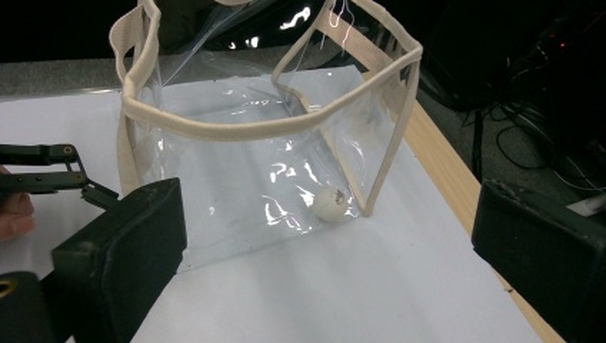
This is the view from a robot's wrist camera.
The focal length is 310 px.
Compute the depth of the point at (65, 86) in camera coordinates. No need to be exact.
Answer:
approx. 122 centimeters
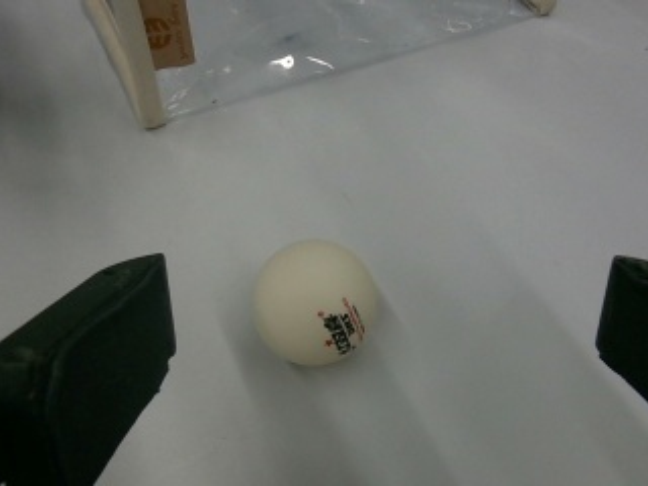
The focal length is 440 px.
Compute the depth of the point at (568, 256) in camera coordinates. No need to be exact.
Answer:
approx. 17 centimeters
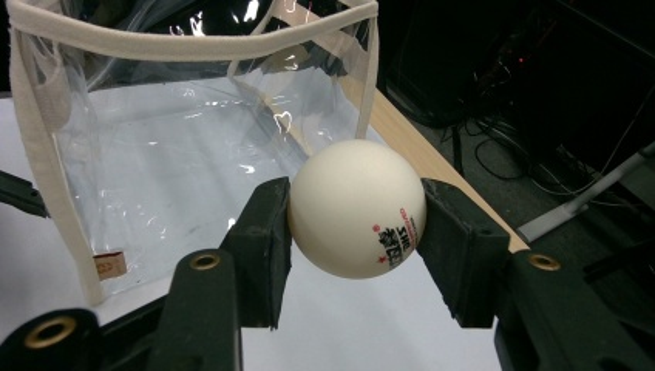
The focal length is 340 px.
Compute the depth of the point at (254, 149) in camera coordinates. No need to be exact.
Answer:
approx. 40 centimeters
